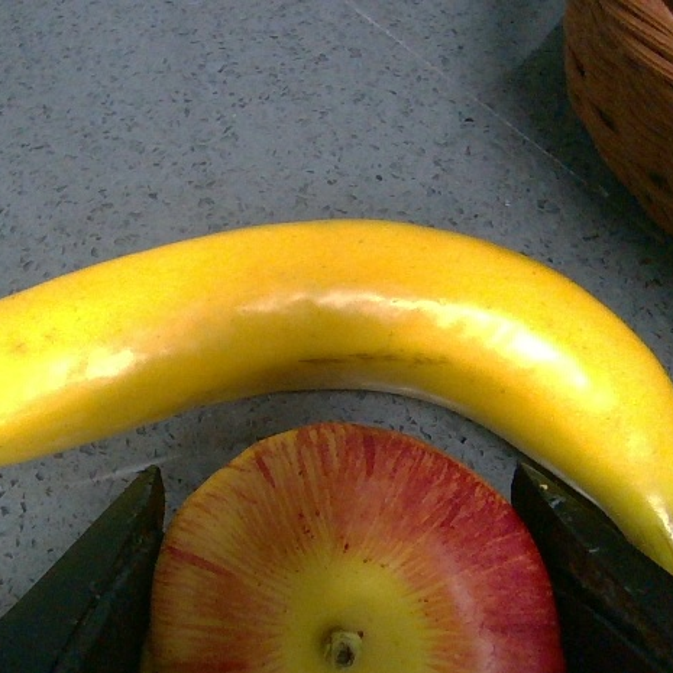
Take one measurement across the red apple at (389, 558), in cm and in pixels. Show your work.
Actual size ≈ 5.2 cm
Edges: (159, 558), (540, 558)
Apparent size = 540 − 159 = 381 px
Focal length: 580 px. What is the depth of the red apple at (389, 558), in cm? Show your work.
Distance = focal length × actual size / apparent size = 580 × 5.2 / 381 = 7.9 cm
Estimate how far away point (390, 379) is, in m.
0.131
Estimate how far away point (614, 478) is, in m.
0.120
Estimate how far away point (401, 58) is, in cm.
20.7
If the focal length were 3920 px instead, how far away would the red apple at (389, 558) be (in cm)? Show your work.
Distance = focal length × actual size / apparent size = 3920 × 5.2 / 381 = 53.5 cm
